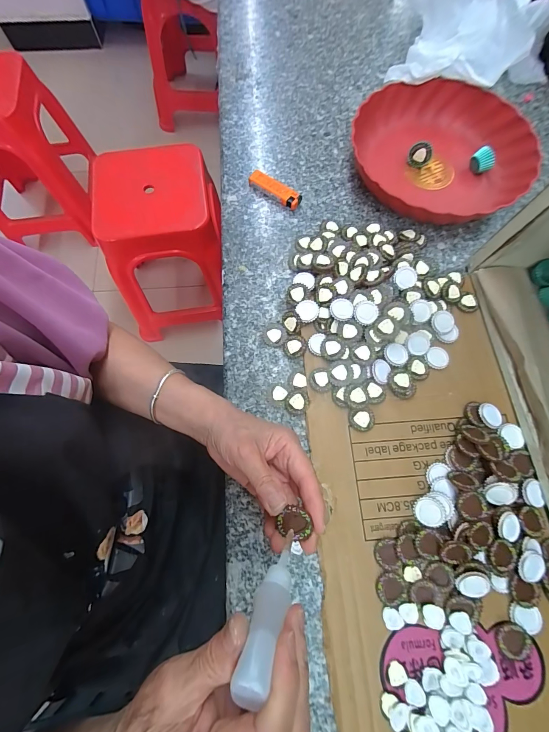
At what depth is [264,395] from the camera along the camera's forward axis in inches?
14.66

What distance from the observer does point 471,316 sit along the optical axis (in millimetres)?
402

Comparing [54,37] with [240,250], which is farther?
[54,37]

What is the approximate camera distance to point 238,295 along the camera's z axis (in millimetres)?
410

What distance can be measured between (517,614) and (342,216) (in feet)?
1.567

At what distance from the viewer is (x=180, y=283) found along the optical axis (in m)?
1.227

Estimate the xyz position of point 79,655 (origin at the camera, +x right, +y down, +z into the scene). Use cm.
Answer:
(-21.0, 31.0, 34.8)

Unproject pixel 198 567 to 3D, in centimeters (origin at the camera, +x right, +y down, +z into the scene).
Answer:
(-9.4, 24.8, 40.1)

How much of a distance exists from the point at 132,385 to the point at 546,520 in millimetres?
435

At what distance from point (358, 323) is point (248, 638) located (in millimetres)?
297

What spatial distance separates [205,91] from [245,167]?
49.32 inches

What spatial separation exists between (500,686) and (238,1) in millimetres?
1038

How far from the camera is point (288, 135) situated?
489mm

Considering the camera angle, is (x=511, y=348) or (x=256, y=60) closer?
(x=511, y=348)

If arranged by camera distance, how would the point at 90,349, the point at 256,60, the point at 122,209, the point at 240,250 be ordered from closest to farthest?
1. the point at 90,349
2. the point at 240,250
3. the point at 256,60
4. the point at 122,209

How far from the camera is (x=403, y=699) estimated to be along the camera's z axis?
285 mm

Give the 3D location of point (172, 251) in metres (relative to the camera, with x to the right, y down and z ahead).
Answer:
(-0.259, -0.289, 0.797)

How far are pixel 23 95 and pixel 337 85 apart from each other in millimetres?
979

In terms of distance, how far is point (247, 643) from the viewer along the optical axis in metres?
0.168

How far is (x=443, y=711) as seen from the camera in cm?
28.0

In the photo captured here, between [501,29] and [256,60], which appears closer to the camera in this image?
[501,29]

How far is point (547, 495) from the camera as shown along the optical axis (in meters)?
0.328

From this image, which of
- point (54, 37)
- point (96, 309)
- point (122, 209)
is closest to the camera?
point (96, 309)
